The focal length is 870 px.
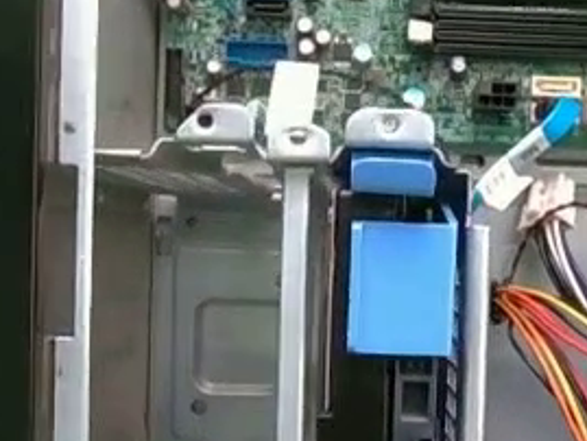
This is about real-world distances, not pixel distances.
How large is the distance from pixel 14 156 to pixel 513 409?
223 millimetres

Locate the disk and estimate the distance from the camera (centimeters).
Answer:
(402, 433), 17.4 centimeters

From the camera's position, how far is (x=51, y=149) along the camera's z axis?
0.540 feet

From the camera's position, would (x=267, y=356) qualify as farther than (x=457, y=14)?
Yes

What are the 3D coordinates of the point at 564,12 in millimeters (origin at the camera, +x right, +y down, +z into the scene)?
(97, -74, 305)

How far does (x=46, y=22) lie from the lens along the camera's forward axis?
162 millimetres

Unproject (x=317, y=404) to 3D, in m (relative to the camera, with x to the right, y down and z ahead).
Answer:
(0.005, 0.039, 0.179)

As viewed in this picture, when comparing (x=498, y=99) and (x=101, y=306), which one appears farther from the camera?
(x=498, y=99)

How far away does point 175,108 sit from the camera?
1.044ft

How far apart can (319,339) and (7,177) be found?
0.223 feet

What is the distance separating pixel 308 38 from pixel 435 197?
5.82 inches

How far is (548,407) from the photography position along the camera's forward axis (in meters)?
0.318

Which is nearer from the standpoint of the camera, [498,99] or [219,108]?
[219,108]

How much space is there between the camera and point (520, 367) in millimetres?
319

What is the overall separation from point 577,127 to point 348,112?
0.271 ft

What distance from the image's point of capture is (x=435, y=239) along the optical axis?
0.558ft

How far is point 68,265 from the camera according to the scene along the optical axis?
0.544 ft

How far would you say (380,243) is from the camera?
0.560 ft
